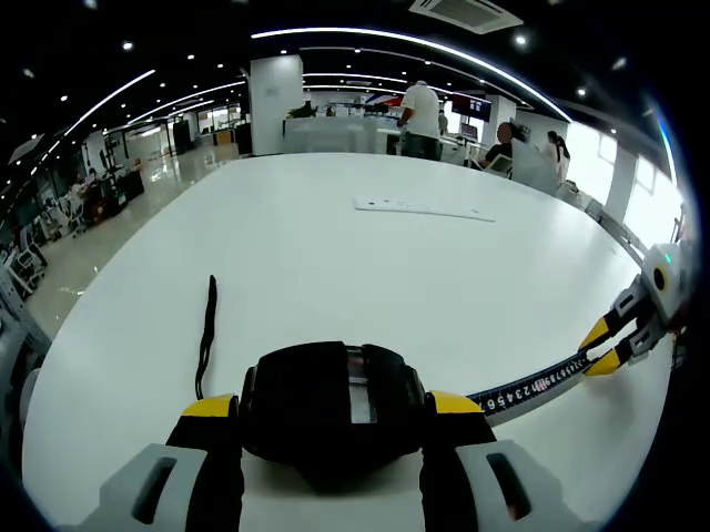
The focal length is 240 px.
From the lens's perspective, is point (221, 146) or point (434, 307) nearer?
point (434, 307)

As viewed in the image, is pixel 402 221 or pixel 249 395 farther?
pixel 402 221

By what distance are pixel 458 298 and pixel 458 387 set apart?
0.103m

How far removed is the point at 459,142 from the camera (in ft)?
10.116

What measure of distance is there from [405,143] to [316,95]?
4170 millimetres

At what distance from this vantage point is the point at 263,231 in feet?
1.040

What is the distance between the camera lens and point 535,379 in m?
0.143

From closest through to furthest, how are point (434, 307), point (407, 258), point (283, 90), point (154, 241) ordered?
point (434, 307), point (407, 258), point (154, 241), point (283, 90)

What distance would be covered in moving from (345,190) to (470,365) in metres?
0.403

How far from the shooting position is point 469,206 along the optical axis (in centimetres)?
45.2

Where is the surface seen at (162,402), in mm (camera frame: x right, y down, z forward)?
(-140, 95, 124)

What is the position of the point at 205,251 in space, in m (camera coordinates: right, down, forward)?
(-0.186, -0.040, 0.278)

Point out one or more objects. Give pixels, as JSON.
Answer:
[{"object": "thin black cord", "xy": [208, 334]}]

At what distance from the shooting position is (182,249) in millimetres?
280

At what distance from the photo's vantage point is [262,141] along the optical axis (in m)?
4.284

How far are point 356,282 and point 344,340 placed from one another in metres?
0.074

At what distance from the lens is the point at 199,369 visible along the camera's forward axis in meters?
0.146

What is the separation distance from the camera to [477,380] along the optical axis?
0.154m
